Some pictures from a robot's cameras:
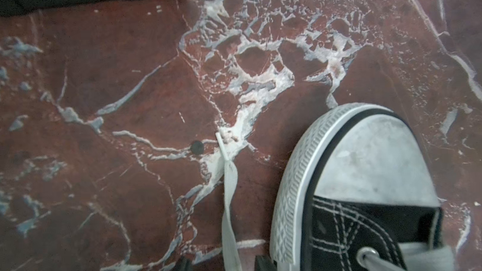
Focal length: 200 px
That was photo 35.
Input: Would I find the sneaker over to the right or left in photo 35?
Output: right
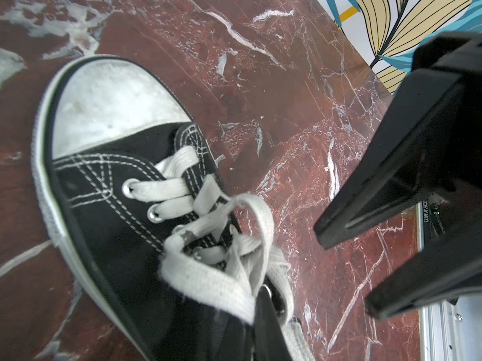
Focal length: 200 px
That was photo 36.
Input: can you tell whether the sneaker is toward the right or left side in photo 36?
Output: left
